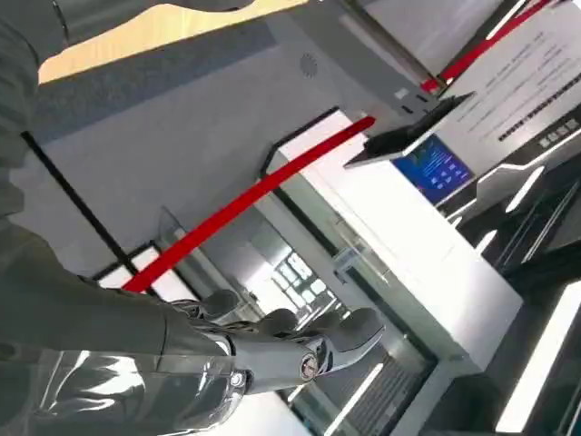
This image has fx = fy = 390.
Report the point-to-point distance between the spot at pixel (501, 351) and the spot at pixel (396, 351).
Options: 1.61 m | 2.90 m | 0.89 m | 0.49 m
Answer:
0.89 m
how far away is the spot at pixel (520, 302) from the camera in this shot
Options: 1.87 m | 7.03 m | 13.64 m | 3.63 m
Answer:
3.63 m
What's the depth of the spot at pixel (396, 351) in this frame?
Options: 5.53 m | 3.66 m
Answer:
3.66 m
